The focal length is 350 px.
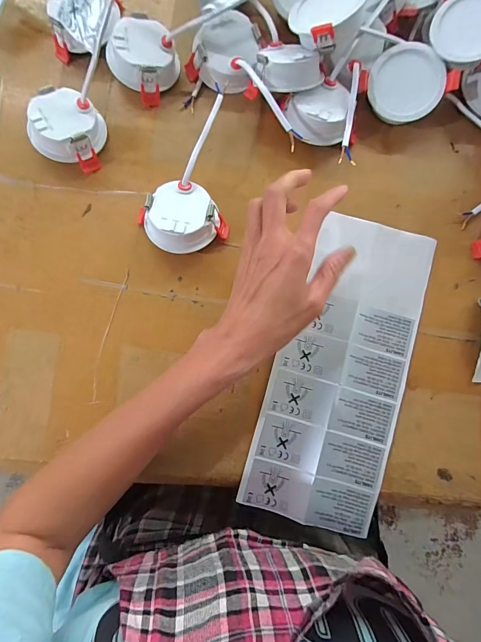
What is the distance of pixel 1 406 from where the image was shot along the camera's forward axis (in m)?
0.331

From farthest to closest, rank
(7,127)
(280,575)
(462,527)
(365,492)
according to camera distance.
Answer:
(462,527) → (7,127) → (365,492) → (280,575)

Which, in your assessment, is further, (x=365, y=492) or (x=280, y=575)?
(x=365, y=492)

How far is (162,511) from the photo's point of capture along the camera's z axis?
351mm

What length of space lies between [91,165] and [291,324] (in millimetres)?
266

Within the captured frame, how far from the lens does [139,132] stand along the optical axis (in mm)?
366

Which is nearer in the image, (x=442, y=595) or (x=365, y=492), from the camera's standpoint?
(x=365, y=492)

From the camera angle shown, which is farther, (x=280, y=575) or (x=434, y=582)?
(x=434, y=582)

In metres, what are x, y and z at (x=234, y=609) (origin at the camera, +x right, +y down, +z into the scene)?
(-0.003, 0.165, 0.202)

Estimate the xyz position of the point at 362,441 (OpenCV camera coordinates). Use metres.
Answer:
(0.115, 0.113, 0.331)

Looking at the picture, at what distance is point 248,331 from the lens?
254 millimetres

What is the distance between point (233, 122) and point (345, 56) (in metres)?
0.124

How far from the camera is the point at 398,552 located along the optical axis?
108.2cm

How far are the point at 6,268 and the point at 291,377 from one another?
0.300 m

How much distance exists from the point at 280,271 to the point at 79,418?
0.232 metres

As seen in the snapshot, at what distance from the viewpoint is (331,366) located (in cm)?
33.7

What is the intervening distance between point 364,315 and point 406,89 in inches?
9.00

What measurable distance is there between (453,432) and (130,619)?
30.7 cm

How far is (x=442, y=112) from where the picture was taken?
37.8 centimetres

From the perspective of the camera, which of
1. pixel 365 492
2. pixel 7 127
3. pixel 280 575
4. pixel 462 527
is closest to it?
pixel 280 575

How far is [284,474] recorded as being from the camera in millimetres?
326

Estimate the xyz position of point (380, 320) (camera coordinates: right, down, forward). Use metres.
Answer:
(0.139, -0.001, 0.349)

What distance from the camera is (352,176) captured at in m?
0.362
